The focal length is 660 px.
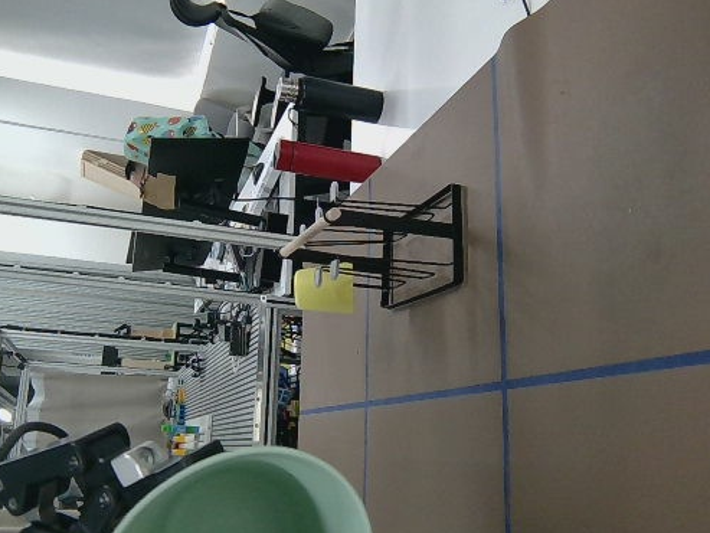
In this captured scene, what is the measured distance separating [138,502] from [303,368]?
1213mm

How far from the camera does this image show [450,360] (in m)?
0.85

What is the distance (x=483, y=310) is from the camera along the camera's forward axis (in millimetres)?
790

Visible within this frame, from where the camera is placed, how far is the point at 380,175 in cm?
115.4

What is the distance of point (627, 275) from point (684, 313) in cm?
7.0

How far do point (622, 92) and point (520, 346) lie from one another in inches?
10.47

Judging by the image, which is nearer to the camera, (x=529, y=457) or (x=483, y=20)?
(x=529, y=457)

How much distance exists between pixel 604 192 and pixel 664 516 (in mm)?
280

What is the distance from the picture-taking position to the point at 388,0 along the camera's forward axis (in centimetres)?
152.8

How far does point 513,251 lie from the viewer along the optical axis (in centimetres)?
74.6

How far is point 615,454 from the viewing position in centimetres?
56.6

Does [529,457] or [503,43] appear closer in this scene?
[529,457]

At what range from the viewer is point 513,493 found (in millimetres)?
693

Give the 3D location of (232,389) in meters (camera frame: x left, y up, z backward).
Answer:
(0.454, -0.457, -2.430)

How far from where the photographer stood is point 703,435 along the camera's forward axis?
0.49m

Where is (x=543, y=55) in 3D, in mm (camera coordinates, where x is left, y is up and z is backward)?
(-201, 226, -733)

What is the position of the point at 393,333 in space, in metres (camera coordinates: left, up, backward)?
(-0.059, -0.103, -1.024)

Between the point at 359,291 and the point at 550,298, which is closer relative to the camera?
the point at 550,298

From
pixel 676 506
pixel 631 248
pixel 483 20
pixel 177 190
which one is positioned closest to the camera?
pixel 676 506

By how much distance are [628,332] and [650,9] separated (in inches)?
10.90

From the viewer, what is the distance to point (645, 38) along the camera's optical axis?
1.945ft

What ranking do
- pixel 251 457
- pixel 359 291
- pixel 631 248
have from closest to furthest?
pixel 251 457 → pixel 631 248 → pixel 359 291

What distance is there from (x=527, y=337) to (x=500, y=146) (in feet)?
0.78
